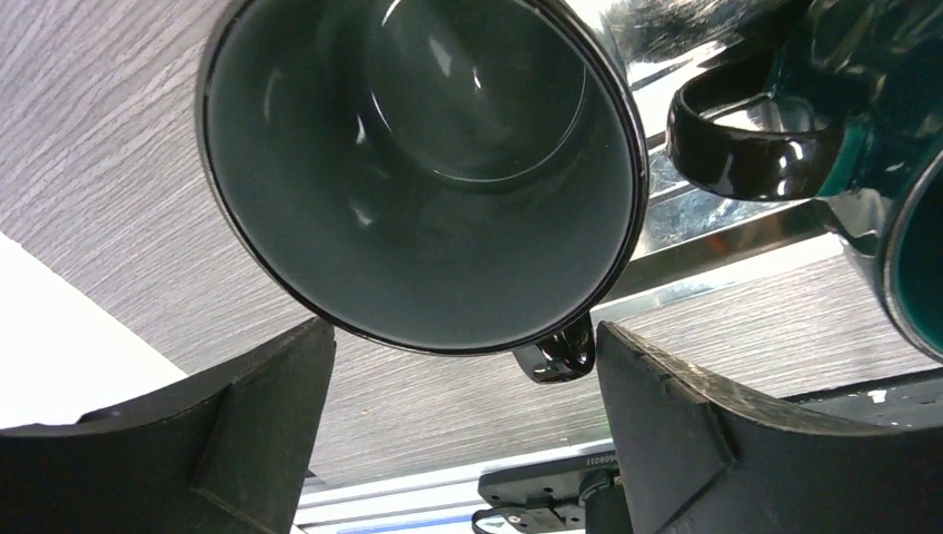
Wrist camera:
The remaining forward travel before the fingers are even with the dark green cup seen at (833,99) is 17 millimetres.
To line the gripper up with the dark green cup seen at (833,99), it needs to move 85 millimetres right.
